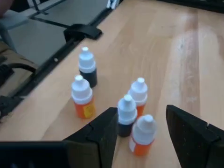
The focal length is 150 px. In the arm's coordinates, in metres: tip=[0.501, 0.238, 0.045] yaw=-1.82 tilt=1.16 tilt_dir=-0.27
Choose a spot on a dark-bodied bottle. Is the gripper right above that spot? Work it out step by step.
Dark-bodied bottle: at (126, 115)
Where the gripper would land: (142, 111)
Error right in the image ≈ -0.011 m
Error up in the image ≈ 0.003 m
Image right, in the arm's axes = (cos(yaw), sin(yaw)) = (cos(-1.82), sin(-1.82)) = (-0.247, -0.969)
Image up, in the arm's axes = (-sin(yaw), cos(yaw)) = (0.969, -0.247)
Move = error right * image right + error up * image up = -0.011 * (-0.247, -0.969) + 0.003 * (0.969, -0.247) = (0.006, 0.010) m
Target = tip + move = (0.501, 0.238) + (0.006, 0.010) = (0.507, 0.248) m
Length of the move = sqrt(0.006^2 + 0.010^2) = 0.012 m
Lined up (within 0.02 m)? 0.012 < 0.02, so yes
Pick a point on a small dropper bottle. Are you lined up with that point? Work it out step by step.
Small dropper bottle: at (141, 136)
Where the gripper would land: (142, 111)
Error right in the image ≈ -0.001 m
Error up in the image ≈ -0.013 m
Image right, in the arm's axes = (cos(yaw), sin(yaw)) = (cos(-1.82), sin(-1.82)) = (-0.247, -0.969)
Image up, in the arm's axes = (-sin(yaw), cos(yaw)) = (0.969, -0.247)
Move = error right * image right + error up * image up = -0.001 * (-0.247, -0.969) + (-0.013) * (0.969, -0.247) = (-0.012, 0.004) m
Target = tip + move = (0.501, 0.238) + (-0.012, 0.004) = (0.489, 0.242) m
Length of the move = sqrt((-0.012)^2 + 0.004^2) = 0.013 m
Lined up (within 0.02 m)? 0.013 < 0.02, so yes
